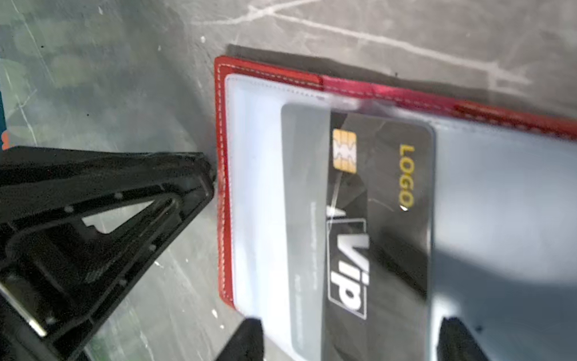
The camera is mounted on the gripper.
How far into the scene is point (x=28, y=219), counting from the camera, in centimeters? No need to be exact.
15cm
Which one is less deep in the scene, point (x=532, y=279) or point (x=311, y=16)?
Point (x=532, y=279)
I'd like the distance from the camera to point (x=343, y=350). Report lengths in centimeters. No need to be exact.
14cm
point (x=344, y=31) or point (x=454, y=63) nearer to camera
Point (x=454, y=63)
